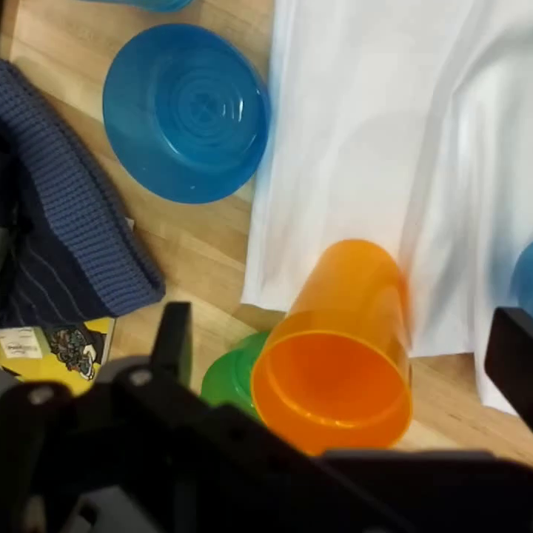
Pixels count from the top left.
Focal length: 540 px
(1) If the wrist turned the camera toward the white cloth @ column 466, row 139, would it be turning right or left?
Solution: Right
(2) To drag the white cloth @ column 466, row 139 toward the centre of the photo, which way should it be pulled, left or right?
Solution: Left
